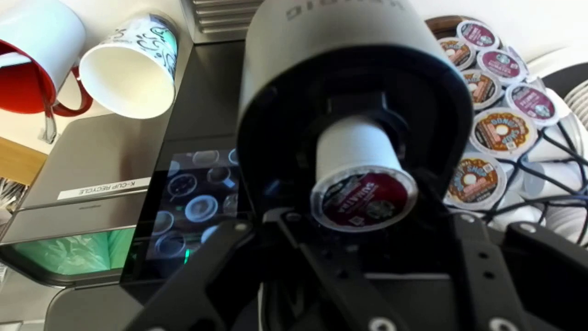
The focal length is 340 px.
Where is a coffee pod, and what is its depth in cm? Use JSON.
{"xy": [364, 192], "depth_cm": 14.2}
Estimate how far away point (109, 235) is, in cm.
47.4
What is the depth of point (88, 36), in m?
0.413
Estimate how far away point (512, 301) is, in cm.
7.6
